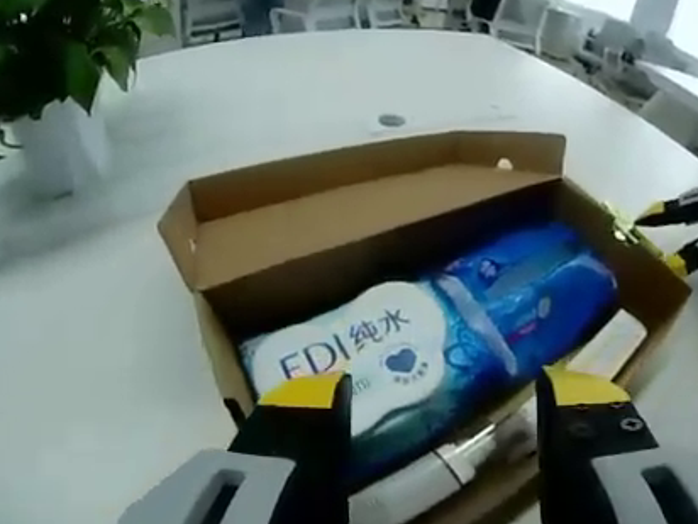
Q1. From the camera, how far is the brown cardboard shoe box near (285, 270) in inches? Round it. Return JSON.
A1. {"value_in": 8}

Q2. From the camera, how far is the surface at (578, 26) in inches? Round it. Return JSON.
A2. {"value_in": 118}

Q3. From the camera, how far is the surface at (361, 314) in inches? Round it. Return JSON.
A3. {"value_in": 8}

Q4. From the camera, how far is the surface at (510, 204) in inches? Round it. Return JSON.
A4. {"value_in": 10}

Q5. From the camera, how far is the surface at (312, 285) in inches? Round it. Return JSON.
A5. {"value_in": 8}

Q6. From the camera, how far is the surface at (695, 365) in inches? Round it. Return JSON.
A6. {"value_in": 9}

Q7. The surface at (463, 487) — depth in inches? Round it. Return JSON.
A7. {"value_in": 7}

